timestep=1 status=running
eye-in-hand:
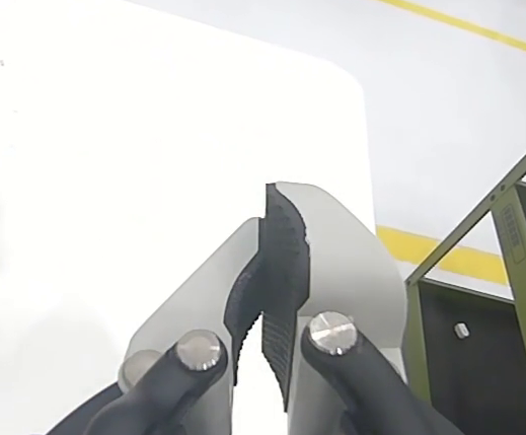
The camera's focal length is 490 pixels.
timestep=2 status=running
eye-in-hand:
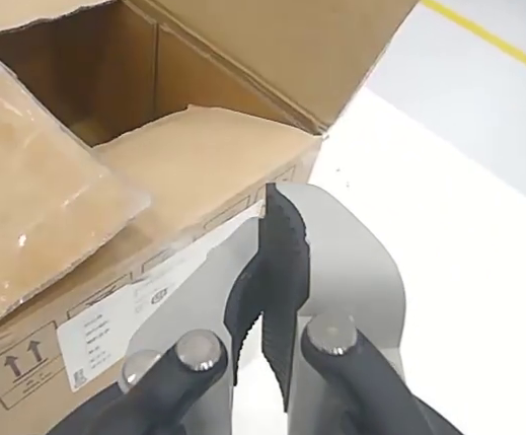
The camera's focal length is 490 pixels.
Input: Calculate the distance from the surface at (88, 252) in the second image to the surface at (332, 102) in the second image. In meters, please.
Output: That's roughly 0.167m.
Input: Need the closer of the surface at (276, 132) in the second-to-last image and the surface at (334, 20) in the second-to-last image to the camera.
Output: That would be the surface at (276, 132) in the second-to-last image.
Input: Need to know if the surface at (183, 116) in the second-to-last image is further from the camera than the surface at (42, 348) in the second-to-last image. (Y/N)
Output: Y.
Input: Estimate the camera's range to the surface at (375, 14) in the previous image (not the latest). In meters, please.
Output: 2.050m, roughly.
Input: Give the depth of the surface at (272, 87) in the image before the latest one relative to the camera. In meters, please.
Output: Estimated at 0.522m.
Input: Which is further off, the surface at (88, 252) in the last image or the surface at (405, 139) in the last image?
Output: The surface at (405, 139) in the last image, I'd say.
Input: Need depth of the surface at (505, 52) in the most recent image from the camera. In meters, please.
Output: 2.004m, roughly.
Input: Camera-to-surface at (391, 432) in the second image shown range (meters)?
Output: I'd estimate 0.070m.
